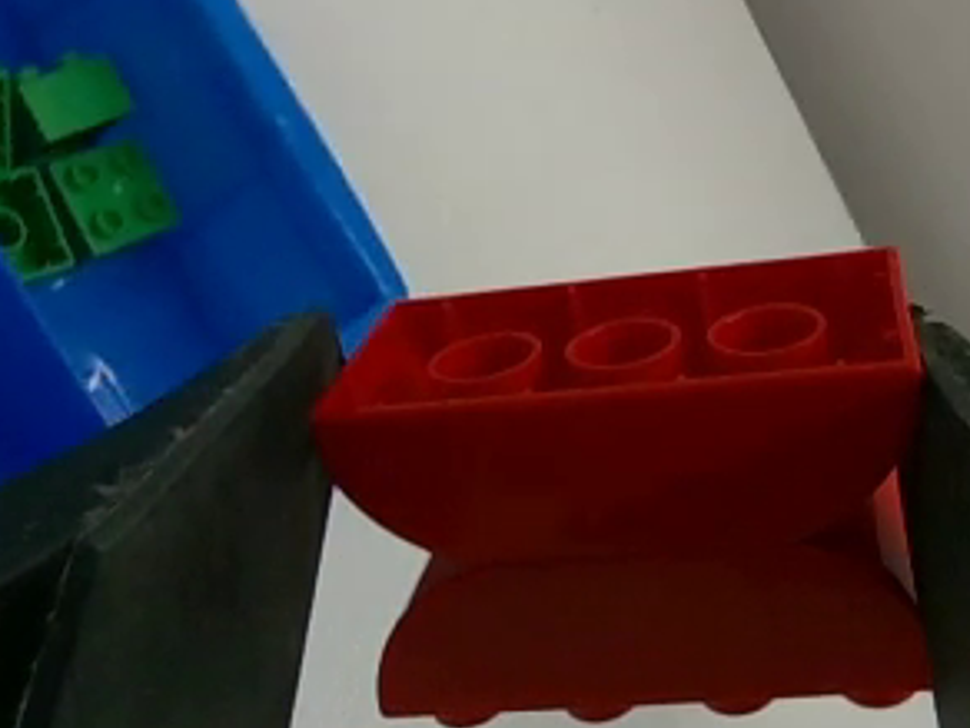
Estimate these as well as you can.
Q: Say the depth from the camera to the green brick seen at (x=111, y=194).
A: 0.403 m.
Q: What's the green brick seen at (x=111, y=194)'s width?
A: 0.031 m.
